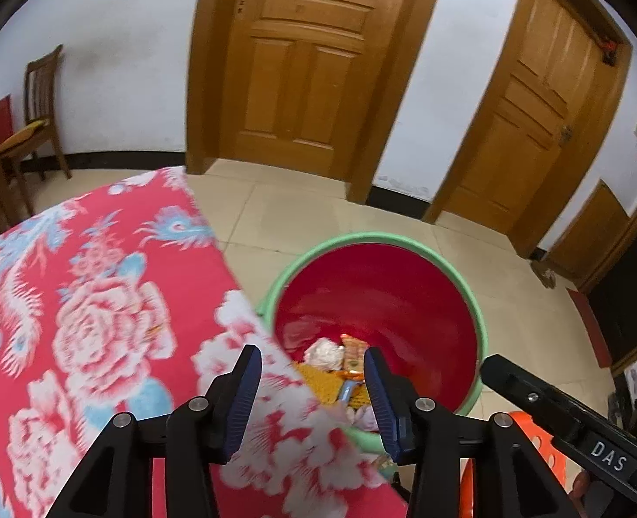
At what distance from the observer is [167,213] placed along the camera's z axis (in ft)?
0.86

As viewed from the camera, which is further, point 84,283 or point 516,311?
point 516,311

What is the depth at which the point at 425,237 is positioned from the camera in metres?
1.36

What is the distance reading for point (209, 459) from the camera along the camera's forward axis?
58 millimetres

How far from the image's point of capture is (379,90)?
1105mm

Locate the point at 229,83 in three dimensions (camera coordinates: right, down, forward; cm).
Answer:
(-46.2, -95.0, 116.3)

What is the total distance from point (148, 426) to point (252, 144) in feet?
5.15

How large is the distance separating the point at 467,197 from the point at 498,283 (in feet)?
1.93

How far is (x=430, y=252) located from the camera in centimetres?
31.6

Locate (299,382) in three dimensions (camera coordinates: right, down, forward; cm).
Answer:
(-1.3, 8.5, 17.2)

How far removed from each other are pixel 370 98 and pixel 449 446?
1480mm

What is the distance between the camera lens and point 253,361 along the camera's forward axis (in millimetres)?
108

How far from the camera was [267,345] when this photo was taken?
0.611 feet

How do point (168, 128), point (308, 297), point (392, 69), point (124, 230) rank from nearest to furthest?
1. point (124, 230)
2. point (308, 297)
3. point (392, 69)
4. point (168, 128)

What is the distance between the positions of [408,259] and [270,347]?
0.727 ft

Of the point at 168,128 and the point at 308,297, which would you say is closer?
the point at 308,297

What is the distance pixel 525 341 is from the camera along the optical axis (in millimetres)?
1012

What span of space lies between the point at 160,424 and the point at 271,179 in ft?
4.76

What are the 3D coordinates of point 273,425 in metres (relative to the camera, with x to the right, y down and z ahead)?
(-0.029, 0.105, 0.146)

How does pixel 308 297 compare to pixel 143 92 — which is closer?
pixel 308 297

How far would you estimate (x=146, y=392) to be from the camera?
137 mm

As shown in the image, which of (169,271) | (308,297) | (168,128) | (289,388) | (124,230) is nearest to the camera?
(289,388)

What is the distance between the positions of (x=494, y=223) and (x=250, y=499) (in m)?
2.04
